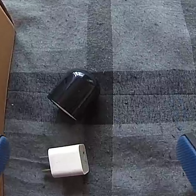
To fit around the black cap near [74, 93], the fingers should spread 3.4 centimeters.
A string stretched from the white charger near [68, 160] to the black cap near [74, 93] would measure 5.8 centimeters.
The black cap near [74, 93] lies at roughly 18.0 centimeters from the camera.
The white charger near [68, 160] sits 16.8 centimeters from the camera.
